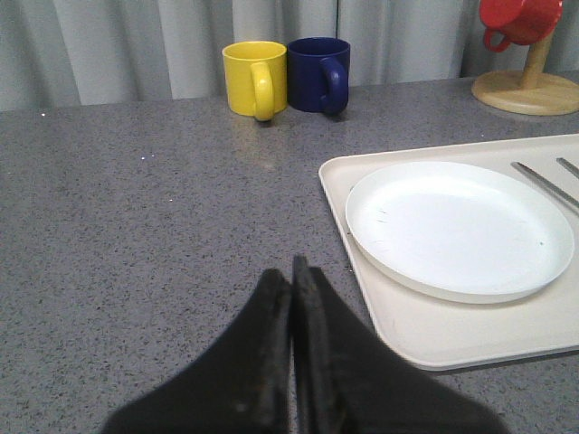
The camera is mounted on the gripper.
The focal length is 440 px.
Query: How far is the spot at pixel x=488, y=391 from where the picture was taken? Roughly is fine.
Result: approximately 0.28 m
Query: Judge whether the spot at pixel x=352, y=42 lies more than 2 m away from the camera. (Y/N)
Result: N
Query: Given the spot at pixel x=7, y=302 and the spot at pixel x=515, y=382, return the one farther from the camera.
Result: the spot at pixel x=7, y=302
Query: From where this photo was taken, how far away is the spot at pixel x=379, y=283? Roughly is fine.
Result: approximately 0.35 m
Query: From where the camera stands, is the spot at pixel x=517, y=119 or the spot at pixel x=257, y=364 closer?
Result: the spot at pixel x=257, y=364
